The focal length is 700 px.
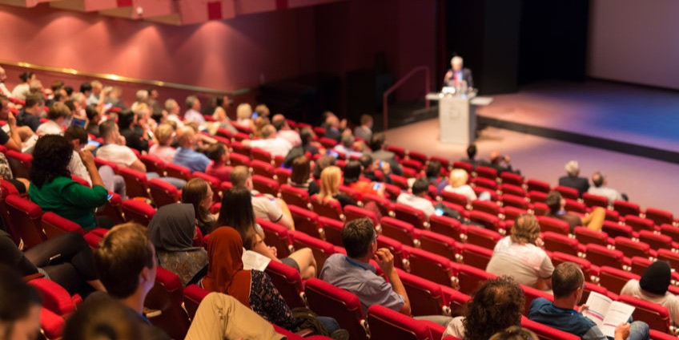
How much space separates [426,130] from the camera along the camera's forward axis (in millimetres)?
13453

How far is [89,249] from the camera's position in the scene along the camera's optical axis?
3.87 m

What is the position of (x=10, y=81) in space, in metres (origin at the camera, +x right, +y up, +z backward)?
(-5.34, 1.44, -11.30)

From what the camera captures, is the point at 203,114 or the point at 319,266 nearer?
the point at 319,266

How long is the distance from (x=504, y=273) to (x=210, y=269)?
2.37 metres

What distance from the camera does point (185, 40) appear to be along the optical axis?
41.7 feet

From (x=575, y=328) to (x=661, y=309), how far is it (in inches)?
38.6

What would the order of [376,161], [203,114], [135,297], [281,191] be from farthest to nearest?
[203,114], [376,161], [281,191], [135,297]

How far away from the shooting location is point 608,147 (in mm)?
11898

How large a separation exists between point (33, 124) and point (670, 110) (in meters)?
11.3

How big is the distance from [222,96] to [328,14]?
3100 millimetres

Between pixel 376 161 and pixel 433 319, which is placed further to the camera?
pixel 376 161

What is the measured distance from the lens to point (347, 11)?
14.0 meters

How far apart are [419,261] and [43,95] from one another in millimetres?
6872

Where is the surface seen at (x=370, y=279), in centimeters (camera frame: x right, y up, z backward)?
(18, -64, -407)

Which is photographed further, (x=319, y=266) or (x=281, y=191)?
(x=281, y=191)

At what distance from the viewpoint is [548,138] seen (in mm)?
12727

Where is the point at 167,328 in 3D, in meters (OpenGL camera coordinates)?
(-0.95, -0.87, -3.84)

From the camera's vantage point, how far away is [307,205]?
653 cm

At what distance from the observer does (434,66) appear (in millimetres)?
14828

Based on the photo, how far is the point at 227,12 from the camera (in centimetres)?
1110

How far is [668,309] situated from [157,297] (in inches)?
129

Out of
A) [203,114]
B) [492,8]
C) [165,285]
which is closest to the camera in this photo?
[165,285]
